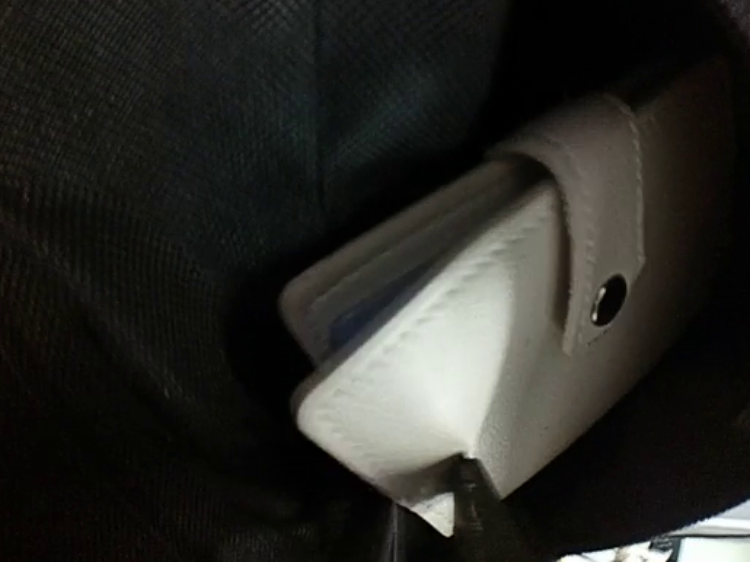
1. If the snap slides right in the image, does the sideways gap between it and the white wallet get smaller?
no
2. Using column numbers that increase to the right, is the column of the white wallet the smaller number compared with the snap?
yes
